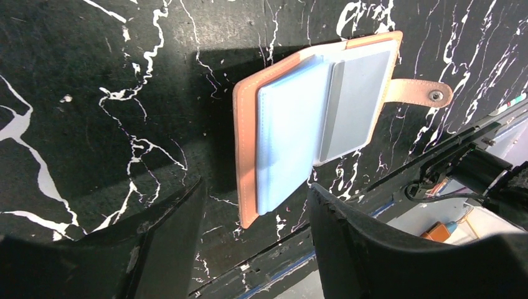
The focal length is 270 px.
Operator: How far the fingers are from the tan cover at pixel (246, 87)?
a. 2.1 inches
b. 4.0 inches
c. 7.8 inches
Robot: a.
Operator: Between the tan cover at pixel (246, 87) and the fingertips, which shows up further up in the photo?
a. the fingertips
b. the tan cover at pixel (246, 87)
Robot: b.
